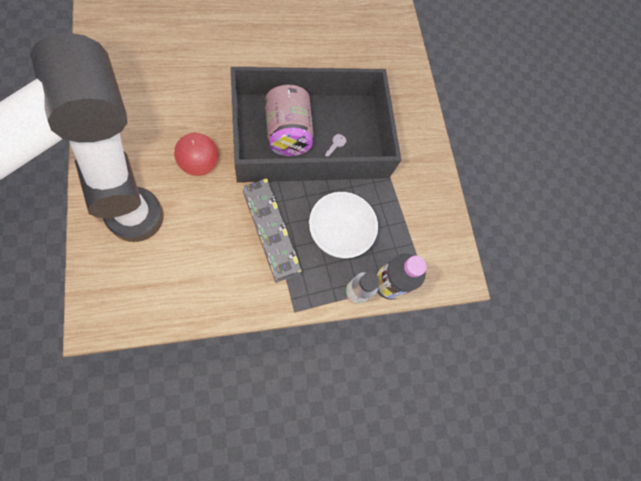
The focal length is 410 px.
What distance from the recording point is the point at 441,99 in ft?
6.292

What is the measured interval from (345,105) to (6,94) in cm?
154.2

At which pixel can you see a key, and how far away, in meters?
[336, 143], 0.819 meters

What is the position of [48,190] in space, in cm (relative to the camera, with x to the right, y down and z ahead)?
(-102.0, -18.8, 153.7)

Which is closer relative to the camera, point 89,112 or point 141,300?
point 89,112

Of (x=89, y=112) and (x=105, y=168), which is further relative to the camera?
(x=105, y=168)

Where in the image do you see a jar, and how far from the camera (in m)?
(288, 120), 0.726 m

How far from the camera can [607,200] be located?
6.164ft

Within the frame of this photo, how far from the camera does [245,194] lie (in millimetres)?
728

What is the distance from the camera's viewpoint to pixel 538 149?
1.909 meters

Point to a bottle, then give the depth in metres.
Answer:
(361,288), 0.651 metres

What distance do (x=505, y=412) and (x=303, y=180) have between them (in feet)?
4.198

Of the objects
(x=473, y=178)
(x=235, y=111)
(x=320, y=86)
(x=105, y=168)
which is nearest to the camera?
(x=105, y=168)

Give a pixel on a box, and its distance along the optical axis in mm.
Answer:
(271, 231), 714 mm

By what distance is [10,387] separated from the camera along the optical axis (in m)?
1.331

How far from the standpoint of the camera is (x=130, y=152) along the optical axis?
0.760 meters

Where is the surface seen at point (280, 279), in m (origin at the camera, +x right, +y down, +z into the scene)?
(-0.068, 0.067, 0.706)

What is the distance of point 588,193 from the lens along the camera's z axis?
187.5cm

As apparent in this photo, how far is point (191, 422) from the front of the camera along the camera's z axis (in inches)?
54.10

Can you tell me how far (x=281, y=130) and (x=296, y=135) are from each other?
29mm

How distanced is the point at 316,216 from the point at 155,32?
516 millimetres
